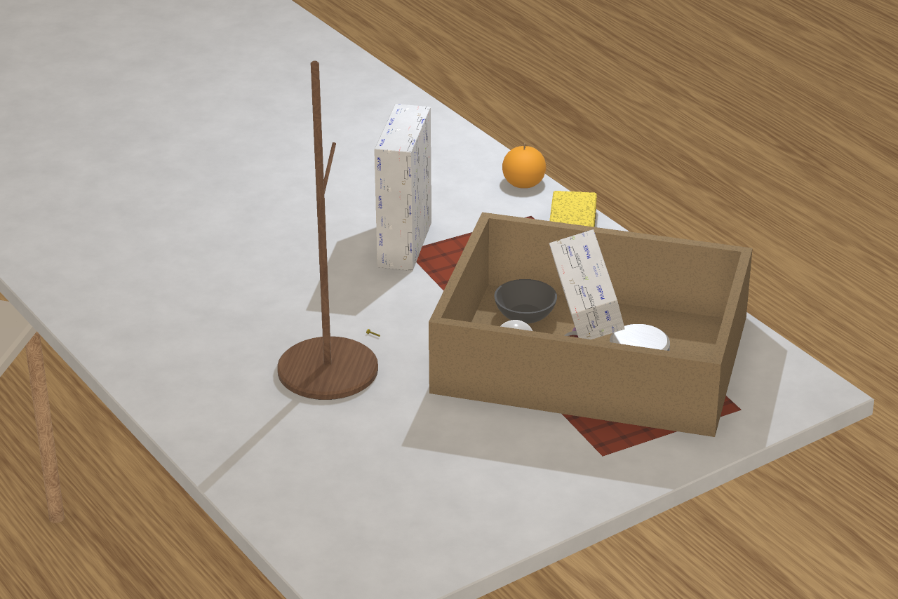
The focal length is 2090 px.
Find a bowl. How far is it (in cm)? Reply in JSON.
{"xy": [525, 299], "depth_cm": 309.3}
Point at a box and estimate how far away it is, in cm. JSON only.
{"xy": [403, 186], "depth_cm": 310.2}
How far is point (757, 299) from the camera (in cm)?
451.7
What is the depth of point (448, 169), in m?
3.44
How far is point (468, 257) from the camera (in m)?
2.99
